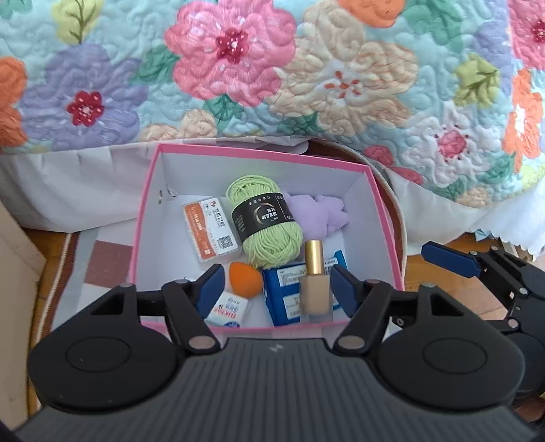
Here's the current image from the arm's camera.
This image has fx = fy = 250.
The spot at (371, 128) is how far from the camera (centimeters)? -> Around 28.7 centimeters.
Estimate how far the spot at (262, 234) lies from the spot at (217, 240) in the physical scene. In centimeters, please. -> Around 6.1 centimeters.
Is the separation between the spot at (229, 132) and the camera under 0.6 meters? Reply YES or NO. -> YES.
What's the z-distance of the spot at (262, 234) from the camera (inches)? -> Around 11.6 inches.
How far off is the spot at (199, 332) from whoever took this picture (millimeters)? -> Around 65 millimeters.
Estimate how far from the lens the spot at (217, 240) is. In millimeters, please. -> Around 312 millimeters.
